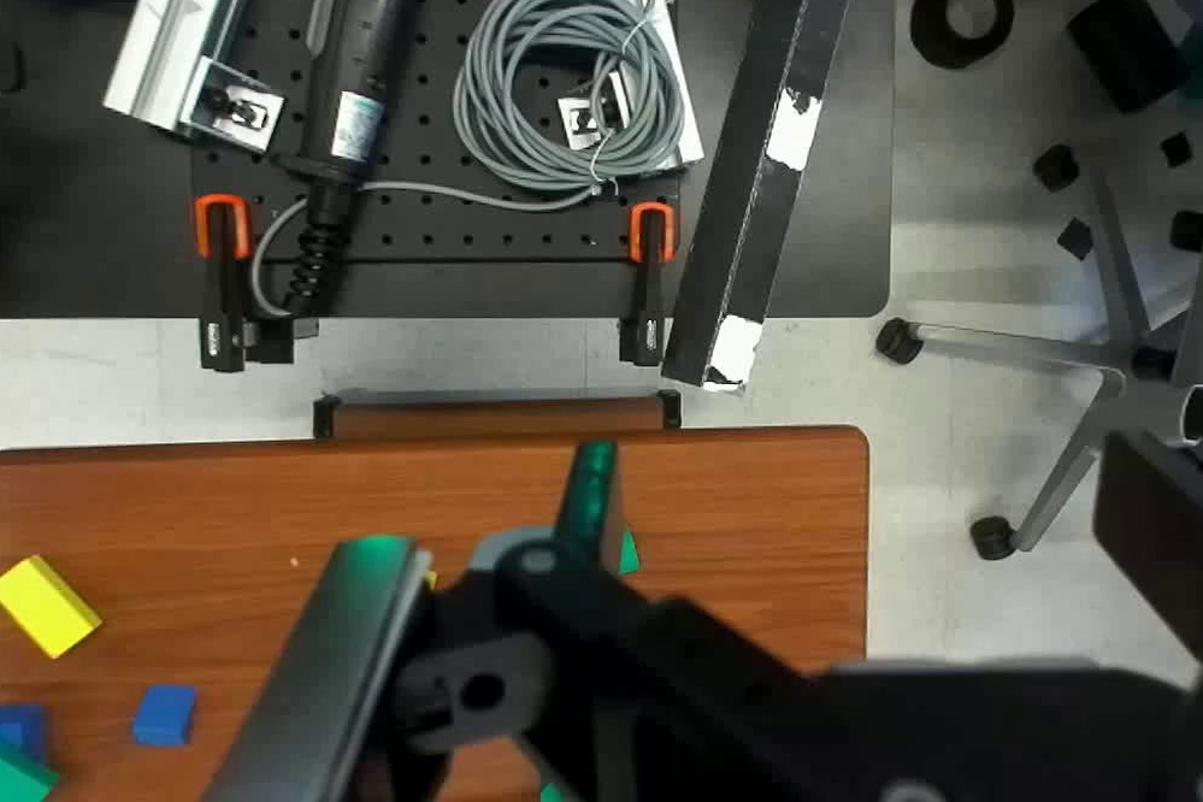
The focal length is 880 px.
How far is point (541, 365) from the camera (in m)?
1.307
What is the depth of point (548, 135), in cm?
58.6
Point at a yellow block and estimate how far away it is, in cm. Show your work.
Position in the image: (58, 619)
Opposite edges: (9, 569), (78, 641)
Span in pixels = sqrt((78 - 9)^2 + (641 - 569)^2) = 100 px
Physical span ≈ 6.1 cm
Distance from the camera = focal length * physical span / span in pixels = 880 * 6.1 / 100 = 53.7 cm
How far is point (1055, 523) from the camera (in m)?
1.515
